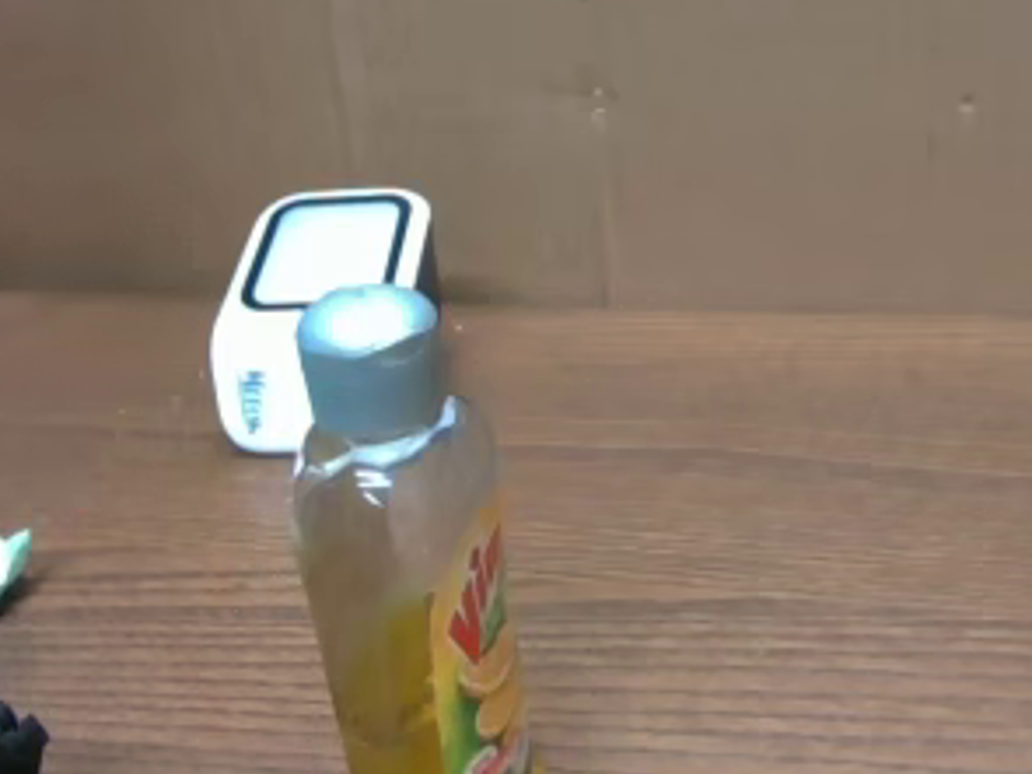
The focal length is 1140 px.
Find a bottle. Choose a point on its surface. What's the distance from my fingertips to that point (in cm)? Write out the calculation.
Where the fingertips would meet: at (634, 765), depth ≈ 9.5 cm
Bottle: at (418, 614), depth ≈ 25.5 cm
Forward = object depth − fingertip depth = 25.5 − 9.5 = 16.0 cm
Right of the fingertips ≈ -4.9 cm
Down from the fingertips ≈ 2.5 cm
Distance = √(forward² + right² + down²) = √(16.0² + (-4.9)² + 2.5²) = 16.9 cm
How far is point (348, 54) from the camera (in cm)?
62.9
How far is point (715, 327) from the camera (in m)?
0.622
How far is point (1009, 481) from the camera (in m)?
0.464
